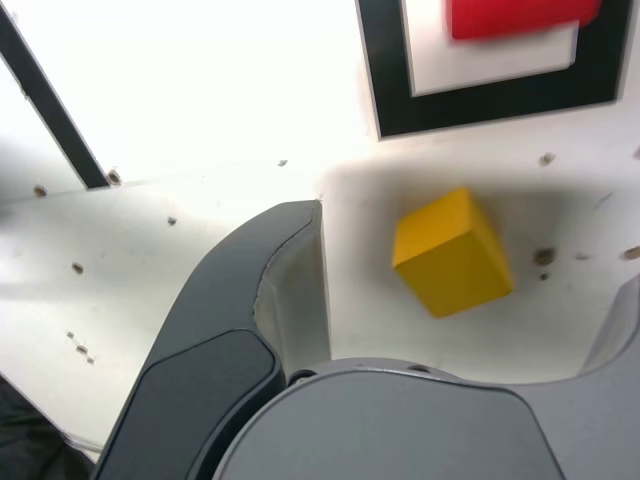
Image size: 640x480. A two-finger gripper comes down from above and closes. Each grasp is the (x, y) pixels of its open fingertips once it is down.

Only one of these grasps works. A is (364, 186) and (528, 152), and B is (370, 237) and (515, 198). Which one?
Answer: B

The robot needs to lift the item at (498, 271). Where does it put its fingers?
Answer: [[383, 203], [514, 272]]

